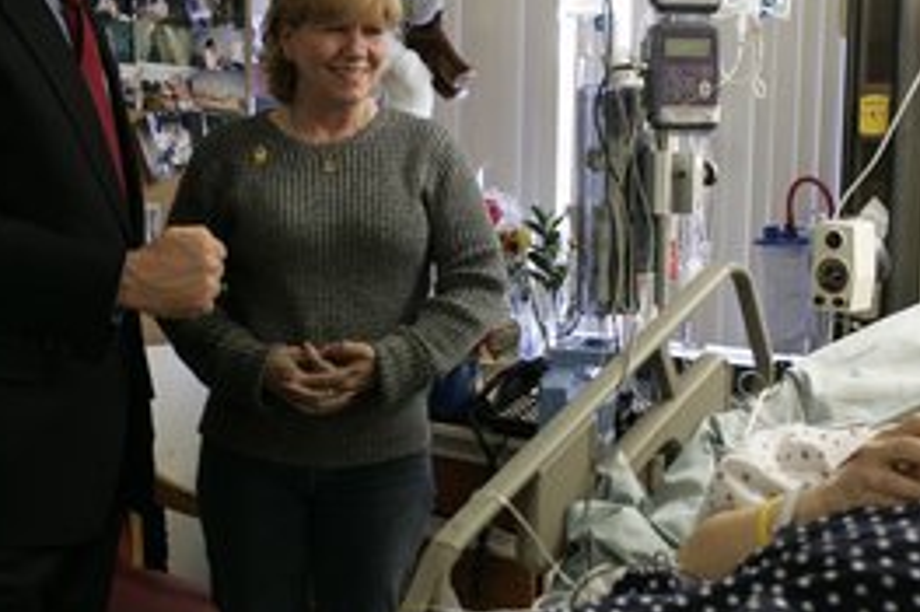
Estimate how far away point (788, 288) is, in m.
2.363
